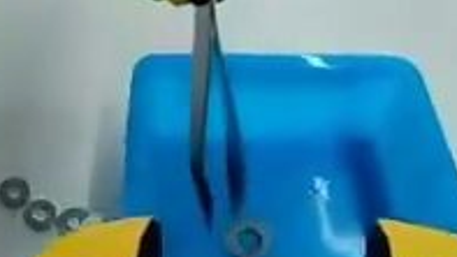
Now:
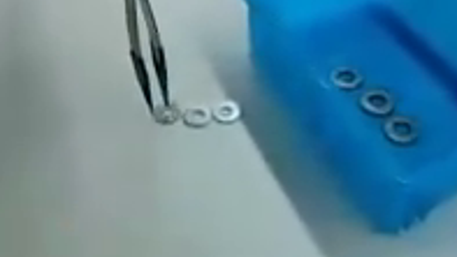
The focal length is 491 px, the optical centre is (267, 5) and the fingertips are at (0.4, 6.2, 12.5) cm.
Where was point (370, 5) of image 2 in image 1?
[349, 138]
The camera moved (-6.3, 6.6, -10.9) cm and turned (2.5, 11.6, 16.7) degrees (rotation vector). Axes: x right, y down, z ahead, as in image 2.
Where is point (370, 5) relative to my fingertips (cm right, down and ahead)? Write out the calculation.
Match in image 1: (349, 138)
Lens distortion: small
Corrected for the turn = (349, 138) rotated by (-2.5, -11.6, -16.7) degrees = (288, 143)
Parallax in y = 143 − 5 = 138 px
Pixels from centre = 143 − 5 = 138 px
Depth = (focal length × move down − pixels from centre × move ahead) ÷ parallax = (491 × 6.6 − 138 × (-10.9)) ÷ 138 = (3240.6 − (-1504.2)) ÷ 138 = 4744.8 ÷ 138 = 34.4 cm
Right of the camera = (x − centre x) × depth ÷ focal length = (370 − 267) × 34.4 ÷ 491 = 7.2 cm
Down from the camera = (y − centre y) × depth ÷ focal length = (5 − 5) × 34.4 ÷ 491 = 0.0 cm
From the fingertips = (right, down, depth) − fingertips = (7.2, 0.0, 34.4) − (0.4, 6.2, 12.5) = (6.8, -6.2, 21.9) cm
Between the fingers? no
